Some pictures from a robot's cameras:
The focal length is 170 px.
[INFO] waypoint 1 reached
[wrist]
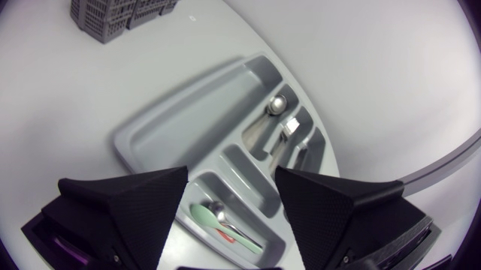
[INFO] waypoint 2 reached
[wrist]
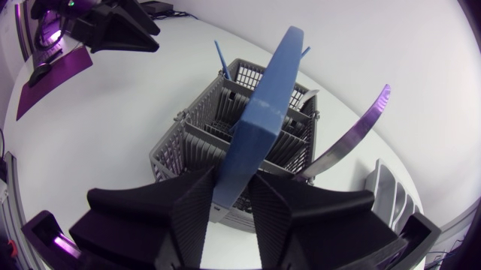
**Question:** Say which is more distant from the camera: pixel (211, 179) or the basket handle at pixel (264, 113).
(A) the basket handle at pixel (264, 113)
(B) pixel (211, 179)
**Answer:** B

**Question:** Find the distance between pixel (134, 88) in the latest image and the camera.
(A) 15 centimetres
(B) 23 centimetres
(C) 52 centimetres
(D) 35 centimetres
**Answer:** D

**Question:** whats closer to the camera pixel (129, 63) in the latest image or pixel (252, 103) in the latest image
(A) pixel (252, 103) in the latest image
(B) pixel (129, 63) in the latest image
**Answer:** A

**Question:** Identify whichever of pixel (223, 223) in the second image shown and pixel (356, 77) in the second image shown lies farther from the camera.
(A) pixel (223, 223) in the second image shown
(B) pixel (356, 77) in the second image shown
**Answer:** B

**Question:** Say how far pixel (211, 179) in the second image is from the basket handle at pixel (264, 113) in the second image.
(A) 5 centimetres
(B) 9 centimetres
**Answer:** A

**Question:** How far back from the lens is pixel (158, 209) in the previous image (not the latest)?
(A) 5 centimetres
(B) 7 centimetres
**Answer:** B

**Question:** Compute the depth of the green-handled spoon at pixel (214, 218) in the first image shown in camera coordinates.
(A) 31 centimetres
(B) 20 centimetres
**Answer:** B

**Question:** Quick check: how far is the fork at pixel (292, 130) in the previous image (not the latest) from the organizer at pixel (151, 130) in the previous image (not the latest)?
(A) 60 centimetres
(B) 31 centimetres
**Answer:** B

